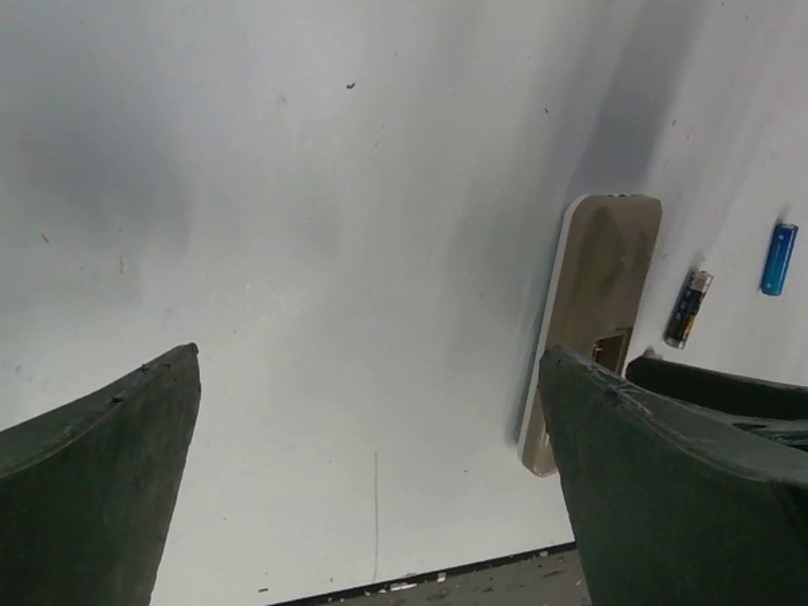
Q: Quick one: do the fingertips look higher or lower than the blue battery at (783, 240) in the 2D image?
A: The fingertips are lower in the 2D image.
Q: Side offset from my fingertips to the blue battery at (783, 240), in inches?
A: Best guess: 9.3 inches to the right.
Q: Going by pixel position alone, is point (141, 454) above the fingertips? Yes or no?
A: No.
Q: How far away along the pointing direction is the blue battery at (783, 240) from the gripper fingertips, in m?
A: Roughly 0.148 meters ahead of the tips.
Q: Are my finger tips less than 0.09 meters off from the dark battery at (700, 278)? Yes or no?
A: No
